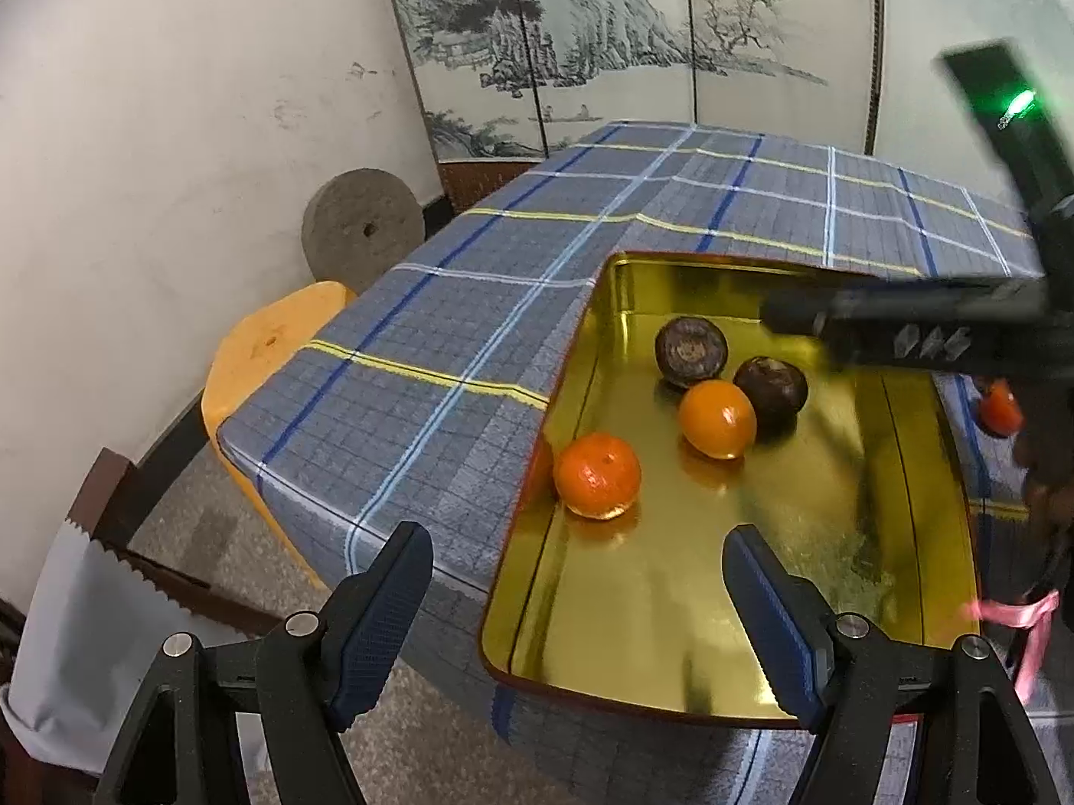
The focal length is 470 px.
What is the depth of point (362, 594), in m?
0.079
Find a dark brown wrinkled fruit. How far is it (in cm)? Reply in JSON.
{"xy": [690, 350], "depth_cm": 24.2}
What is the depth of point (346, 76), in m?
1.154
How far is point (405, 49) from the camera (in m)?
1.229
